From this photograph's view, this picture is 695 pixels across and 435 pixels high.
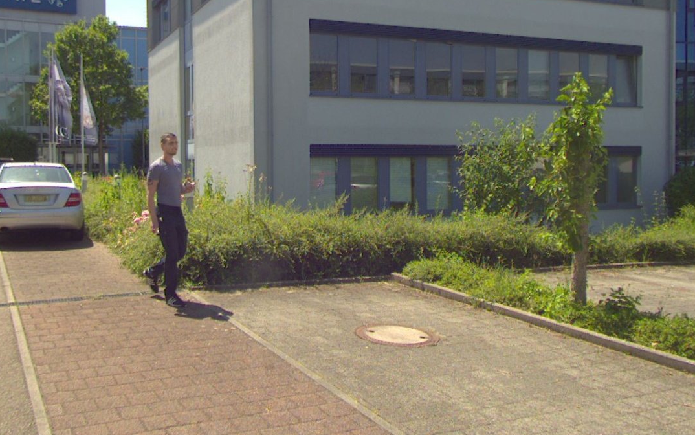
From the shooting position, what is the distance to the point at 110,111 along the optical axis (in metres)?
38.4

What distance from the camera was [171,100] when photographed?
23.9 m

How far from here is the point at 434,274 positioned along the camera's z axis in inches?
326

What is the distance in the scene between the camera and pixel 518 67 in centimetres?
2036

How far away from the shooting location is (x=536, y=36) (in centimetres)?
2027

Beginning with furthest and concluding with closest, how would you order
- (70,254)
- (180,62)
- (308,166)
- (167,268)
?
(180,62) > (308,166) > (70,254) > (167,268)

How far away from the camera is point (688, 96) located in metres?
24.7

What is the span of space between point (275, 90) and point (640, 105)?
510 inches

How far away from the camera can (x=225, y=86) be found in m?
18.1

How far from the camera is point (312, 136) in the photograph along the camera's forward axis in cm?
1691

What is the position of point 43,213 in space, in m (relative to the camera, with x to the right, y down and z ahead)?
(-5.19, -0.05, 10.41)

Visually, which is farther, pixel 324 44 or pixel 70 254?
pixel 324 44

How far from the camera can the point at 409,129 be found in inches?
724

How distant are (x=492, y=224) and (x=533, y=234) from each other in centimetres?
170

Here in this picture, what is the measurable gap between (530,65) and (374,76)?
18.1 ft

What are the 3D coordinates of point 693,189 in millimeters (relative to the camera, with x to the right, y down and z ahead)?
(10220, -847, 21113)

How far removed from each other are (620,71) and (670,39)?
2281mm

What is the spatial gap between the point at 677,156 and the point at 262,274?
766 inches

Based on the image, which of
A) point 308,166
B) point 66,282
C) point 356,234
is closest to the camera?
point 66,282

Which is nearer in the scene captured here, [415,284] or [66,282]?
[66,282]

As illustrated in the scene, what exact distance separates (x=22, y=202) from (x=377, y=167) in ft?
33.4

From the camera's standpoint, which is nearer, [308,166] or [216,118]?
[308,166]

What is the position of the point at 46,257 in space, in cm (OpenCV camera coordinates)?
(-456, 61, 926)
